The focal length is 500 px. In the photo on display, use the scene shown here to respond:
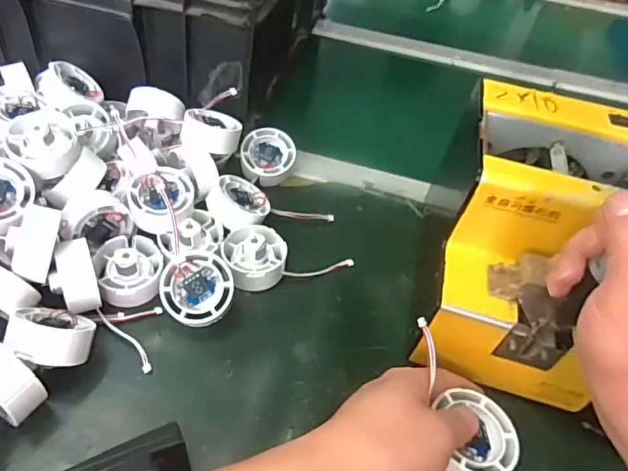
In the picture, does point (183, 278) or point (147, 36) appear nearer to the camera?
point (183, 278)

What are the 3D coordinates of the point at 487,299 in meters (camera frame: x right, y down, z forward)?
(0.111, 0.041, 0.341)

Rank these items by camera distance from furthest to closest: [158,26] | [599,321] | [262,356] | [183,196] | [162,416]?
1. [158,26]
2. [183,196]
3. [262,356]
4. [162,416]
5. [599,321]

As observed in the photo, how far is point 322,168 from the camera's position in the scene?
528 millimetres

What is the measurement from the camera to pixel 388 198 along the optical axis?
1.647 feet

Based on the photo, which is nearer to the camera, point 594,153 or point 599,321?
point 599,321

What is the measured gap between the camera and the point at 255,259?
0.408 m

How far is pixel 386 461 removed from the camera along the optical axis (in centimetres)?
25.4

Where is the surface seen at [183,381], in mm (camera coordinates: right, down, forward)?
(-94, 102, 346)

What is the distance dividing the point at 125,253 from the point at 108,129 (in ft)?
0.453

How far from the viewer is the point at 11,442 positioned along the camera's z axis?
298 millimetres

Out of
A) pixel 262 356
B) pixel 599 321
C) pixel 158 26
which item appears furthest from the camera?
pixel 158 26

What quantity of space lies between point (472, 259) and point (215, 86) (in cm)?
29.2

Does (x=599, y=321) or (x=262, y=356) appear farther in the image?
(x=262, y=356)

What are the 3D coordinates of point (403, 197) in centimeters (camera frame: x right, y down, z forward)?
(8.6, -3.9, 50.7)

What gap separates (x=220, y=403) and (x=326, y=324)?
3.96 inches

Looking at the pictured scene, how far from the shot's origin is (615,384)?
0.258 meters

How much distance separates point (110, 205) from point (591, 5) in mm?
1010

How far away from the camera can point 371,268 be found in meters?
0.444

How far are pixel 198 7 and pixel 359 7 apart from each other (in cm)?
69.3

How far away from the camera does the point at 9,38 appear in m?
0.487

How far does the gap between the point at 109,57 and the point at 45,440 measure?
373mm

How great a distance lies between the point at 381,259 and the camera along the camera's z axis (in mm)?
453
